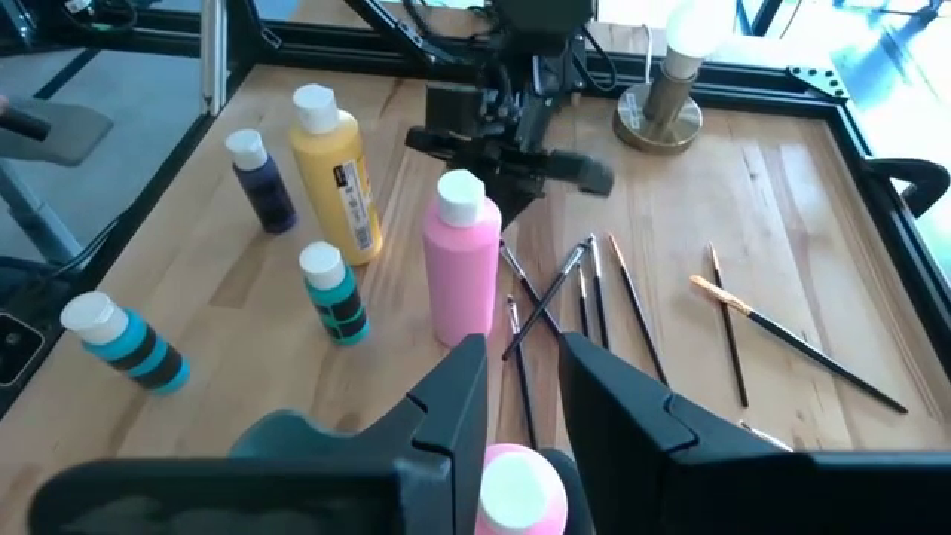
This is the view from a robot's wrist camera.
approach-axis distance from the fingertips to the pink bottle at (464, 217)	0.18 m.
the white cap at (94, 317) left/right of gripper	Left.
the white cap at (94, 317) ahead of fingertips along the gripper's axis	0.16 m.
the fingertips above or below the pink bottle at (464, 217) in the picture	Below.
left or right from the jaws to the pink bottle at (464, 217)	Left.
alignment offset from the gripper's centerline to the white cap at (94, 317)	0.25 m left, 0.07 m down.
